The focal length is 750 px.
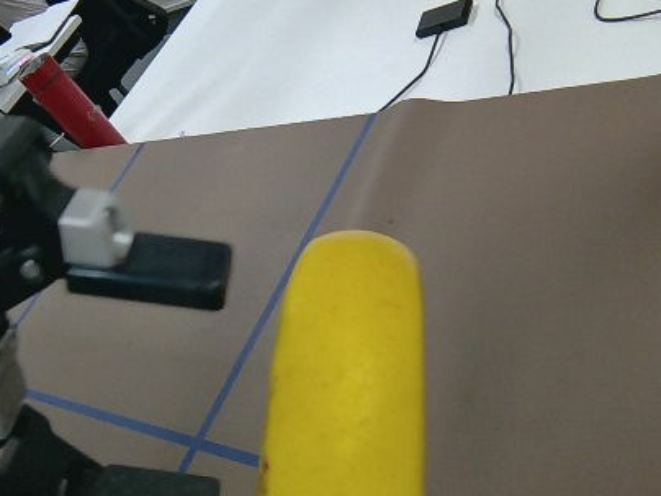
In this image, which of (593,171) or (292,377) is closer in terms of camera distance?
(292,377)

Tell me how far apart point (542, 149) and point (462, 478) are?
0.30 meters

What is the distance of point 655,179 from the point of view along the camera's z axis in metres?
0.58

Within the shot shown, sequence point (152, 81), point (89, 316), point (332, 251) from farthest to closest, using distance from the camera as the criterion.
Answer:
point (152, 81), point (89, 316), point (332, 251)

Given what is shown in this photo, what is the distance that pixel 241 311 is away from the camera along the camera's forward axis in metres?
0.72

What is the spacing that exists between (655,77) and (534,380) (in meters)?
0.29

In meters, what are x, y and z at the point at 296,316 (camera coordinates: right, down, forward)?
(-0.007, 0.014, 0.153)

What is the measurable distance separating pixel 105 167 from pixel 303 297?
3.272ft

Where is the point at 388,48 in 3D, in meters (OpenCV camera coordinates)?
(0.081, -0.286, 1.121)

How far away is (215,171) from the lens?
0.92 metres

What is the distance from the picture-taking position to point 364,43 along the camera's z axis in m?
1.17

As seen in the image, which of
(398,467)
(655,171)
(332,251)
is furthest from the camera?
(655,171)

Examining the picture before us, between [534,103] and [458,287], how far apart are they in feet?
0.67

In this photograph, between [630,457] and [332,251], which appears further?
[630,457]

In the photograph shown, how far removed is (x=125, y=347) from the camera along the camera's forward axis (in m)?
0.77

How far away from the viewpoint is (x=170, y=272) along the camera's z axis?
229mm

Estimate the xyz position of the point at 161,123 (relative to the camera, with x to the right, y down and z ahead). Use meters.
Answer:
(-0.307, -0.225, 1.361)

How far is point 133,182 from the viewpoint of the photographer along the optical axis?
1.01 m

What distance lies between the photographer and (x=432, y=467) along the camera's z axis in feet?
1.67

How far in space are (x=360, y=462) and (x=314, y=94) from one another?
1.05 m

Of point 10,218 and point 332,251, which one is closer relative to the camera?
point 332,251

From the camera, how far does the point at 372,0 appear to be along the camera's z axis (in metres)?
1.24

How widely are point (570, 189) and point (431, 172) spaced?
0.452 feet
